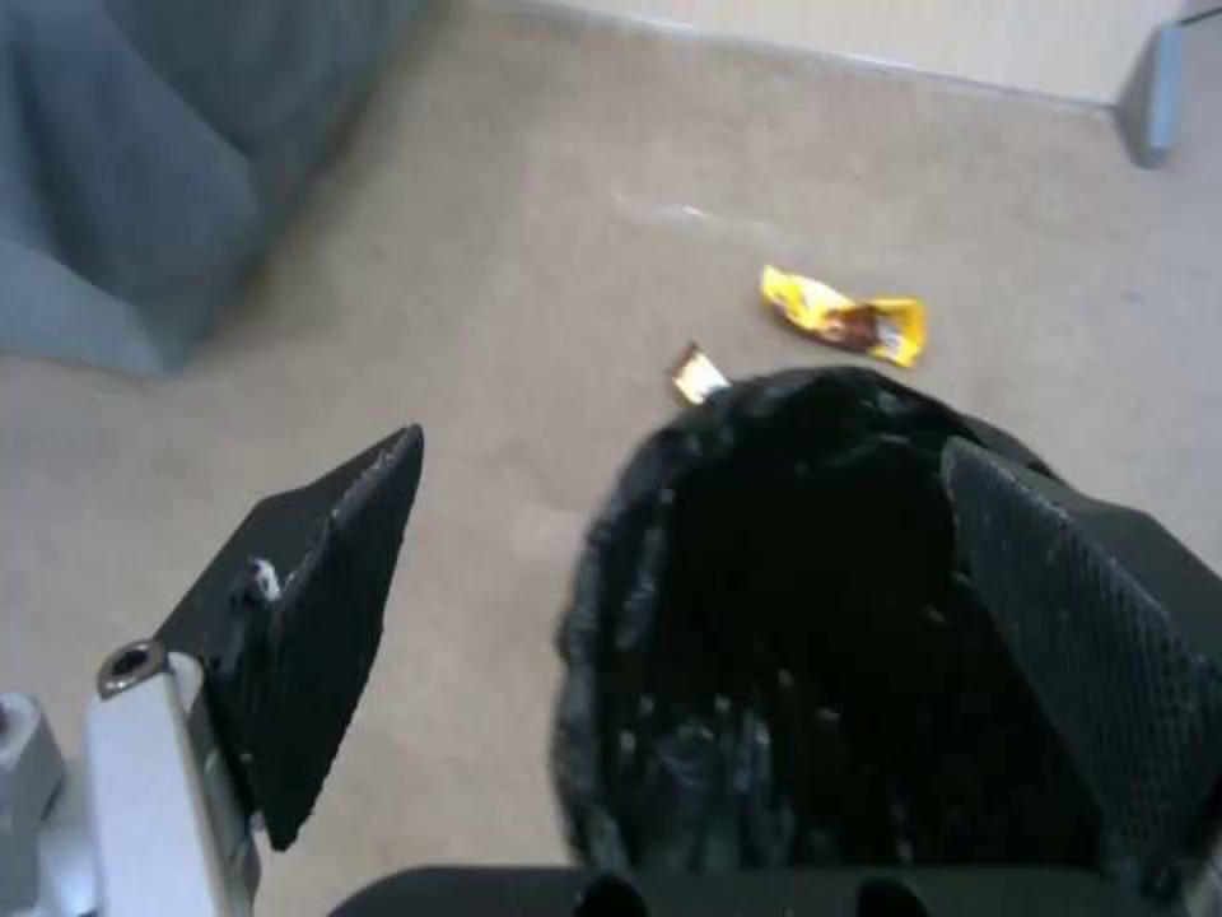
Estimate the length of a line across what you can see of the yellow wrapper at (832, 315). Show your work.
True size ≈ 18.3 cm
Edges: (761, 299), (926, 337)
Apparent size = sqrt((926 - 761)^2 + (337 - 299)^2) = 169 px
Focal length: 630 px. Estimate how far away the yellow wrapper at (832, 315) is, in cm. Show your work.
Depth = focal length * true size / apparent size = 630 * 18.3 / 169 = 68.2 cm
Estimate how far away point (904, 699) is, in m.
0.399
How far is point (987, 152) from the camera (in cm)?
92.1
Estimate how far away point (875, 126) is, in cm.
94.3
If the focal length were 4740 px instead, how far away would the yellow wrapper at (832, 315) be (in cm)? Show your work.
Depth = focal length * true size / apparent size = 4740 * 18.3 / 169 = 513.3 cm
